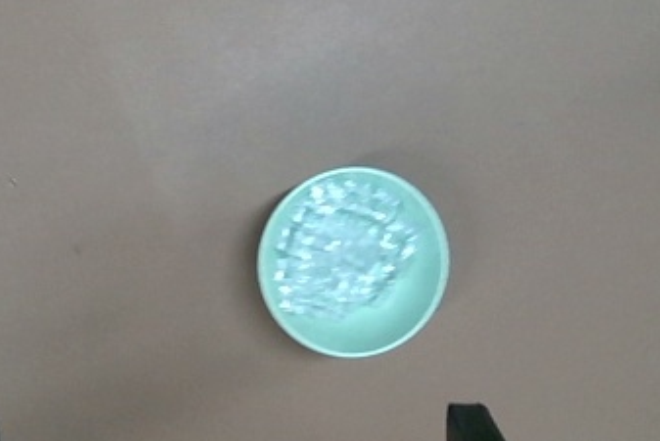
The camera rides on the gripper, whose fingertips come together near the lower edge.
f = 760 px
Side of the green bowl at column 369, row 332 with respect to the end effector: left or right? right
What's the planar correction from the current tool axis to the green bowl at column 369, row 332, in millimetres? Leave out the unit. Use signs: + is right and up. 83, -123
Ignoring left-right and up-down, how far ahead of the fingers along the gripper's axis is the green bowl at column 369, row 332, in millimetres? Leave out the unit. 379
